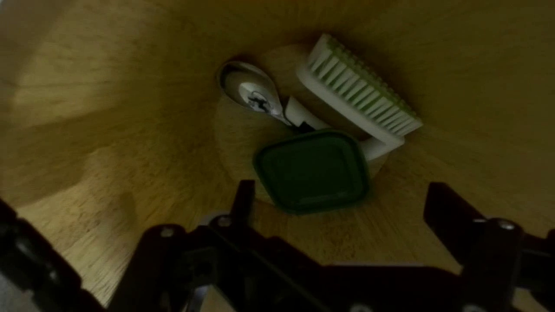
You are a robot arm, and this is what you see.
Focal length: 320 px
Which is nearer to us in this shot, the brown bowl at pixel (122,130) or the spoon at pixel (253,88)? the brown bowl
Give me the width of the green lid at pixel (313,173), please. (Unit: centimetres) Around 8.8 cm, I'd say.
Can you measure the spoon at pixel (253,88) to the green lid at pixel (313,173)? (Unit: centimetres) Looks like 9.0 cm.
Work out whether the white-green brush at pixel (357,92) or the green lid at pixel (313,173) is the more distant one. The green lid sits farther back.
What's the spatial distance between the brown bowl at pixel (122,130) and the white-green brush at pixel (357,92)? (Unit: centimetres) It comes to 15.3 cm.
